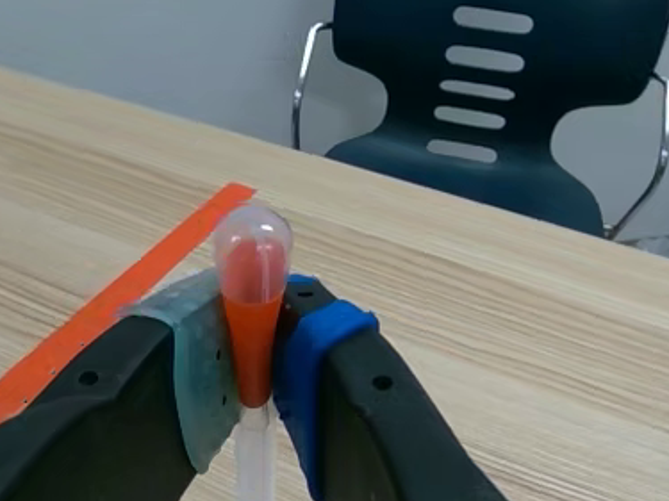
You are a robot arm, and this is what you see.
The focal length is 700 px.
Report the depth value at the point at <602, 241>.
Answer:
445 mm
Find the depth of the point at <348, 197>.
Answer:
457 mm
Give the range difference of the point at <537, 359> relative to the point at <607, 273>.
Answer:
-67 mm
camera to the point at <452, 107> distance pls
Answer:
1102 mm
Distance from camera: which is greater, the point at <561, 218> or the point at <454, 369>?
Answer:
the point at <561, 218>
